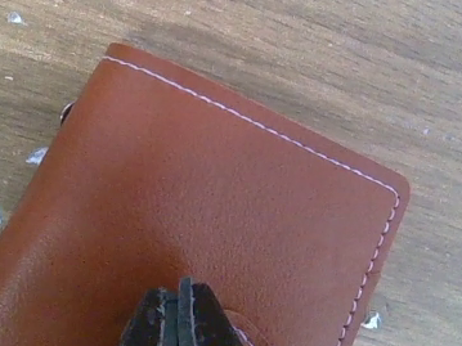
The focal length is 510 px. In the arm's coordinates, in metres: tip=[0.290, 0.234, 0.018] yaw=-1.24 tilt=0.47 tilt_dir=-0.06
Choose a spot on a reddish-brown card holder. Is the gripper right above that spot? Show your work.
Reddish-brown card holder: at (170, 179)
Where the gripper would land: (163, 290)
Offset right in the image ≈ 0.000 m
Offset up in the image ≈ 0.027 m
Image right, in the arm's axes = (cos(yaw), sin(yaw)) = (cos(-1.24), sin(-1.24)) = (0.325, -0.946)
Image up, in the arm's axes = (-sin(yaw), cos(yaw)) = (0.946, 0.325)
Move = offset right × image right + offset up × image up = 0.000 × (0.325, -0.946) + 0.027 × (0.946, 0.325) = (0.026, 0.009) m
Goal = tip + move = (0.290, 0.234) + (0.026, 0.009) = (0.316, 0.243) m
Distance to move = √(0.026² + 0.009²) = 0.028 m
Lined up (within 0.02 m)? 0.028 ≥ 0.02, so no
